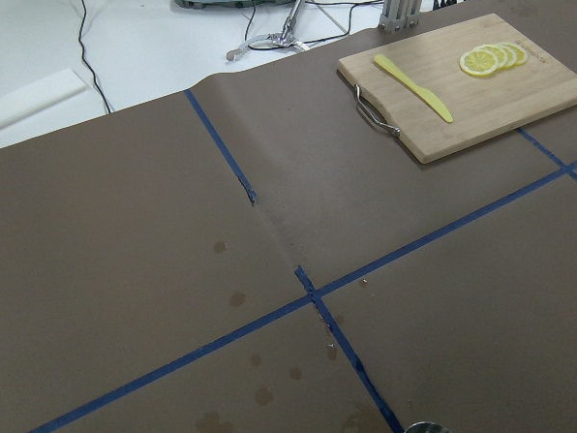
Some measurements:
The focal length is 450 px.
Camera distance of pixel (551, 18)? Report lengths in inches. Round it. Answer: 33 in.
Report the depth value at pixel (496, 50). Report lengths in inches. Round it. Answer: 28 in.
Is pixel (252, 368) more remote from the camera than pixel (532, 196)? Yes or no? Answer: No.
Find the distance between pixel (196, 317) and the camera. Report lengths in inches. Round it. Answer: 19 in.
